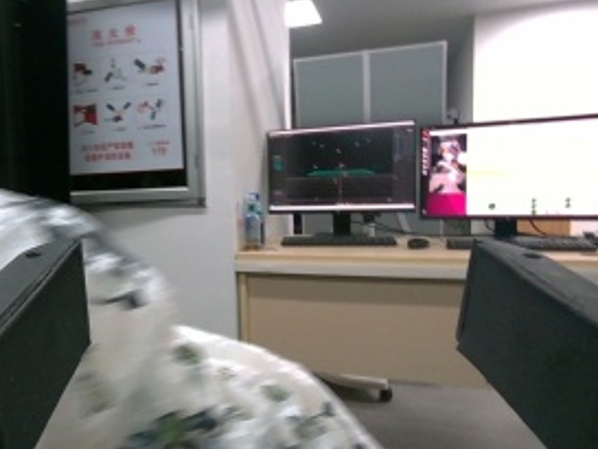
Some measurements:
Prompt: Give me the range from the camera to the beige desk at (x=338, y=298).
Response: around 1.61 meters

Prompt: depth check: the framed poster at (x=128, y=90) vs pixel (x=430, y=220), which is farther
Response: pixel (x=430, y=220)

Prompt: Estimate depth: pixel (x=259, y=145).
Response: around 1.92 meters

